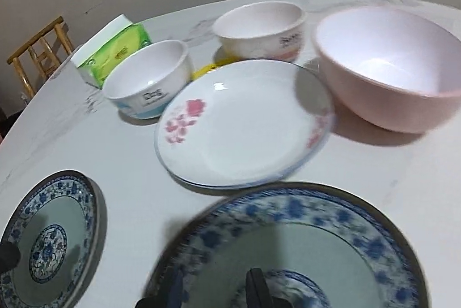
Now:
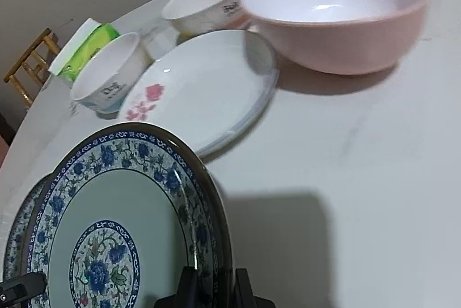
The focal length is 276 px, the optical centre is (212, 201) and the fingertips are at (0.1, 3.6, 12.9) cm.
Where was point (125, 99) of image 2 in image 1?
[165, 108]
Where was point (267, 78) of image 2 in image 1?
[320, 119]
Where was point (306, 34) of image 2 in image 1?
[373, 91]
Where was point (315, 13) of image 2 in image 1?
[374, 69]
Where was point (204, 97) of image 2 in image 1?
[249, 123]
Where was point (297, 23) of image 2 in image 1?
[368, 79]
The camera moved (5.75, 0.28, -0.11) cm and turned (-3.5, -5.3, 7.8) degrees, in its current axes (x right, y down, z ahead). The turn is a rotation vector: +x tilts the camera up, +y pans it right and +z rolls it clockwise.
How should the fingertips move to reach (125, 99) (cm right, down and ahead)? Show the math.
Match in image 1: (165, 108)
Lens distortion: too large to triangulate
Depth ~ 27.7 cm
Right of the camera ~ -9.5 cm
Down from the camera ~ -11.2 cm
Offset = (right, down, depth) - fingertips = (-9.5, -11.2, 27.7) - (0.1, 3.6, 12.9) = (-9.6, -14.8, 14.8) cm
Would the fingertips close on that exact spot? no
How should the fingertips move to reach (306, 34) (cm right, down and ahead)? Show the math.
Match in image 1: (373, 91)
Lens distortion: too large to triangulate
Depth ~ 13.1 cm
Right of the camera ~ 5.4 cm
Down from the camera ~ -9.6 cm
Offset = (right, down, depth) - fingertips = (5.4, -9.6, 13.1) - (0.1, 3.6, 12.9) = (5.3, -13.2, 0.2) cm
Would the fingertips close on that exact spot? no
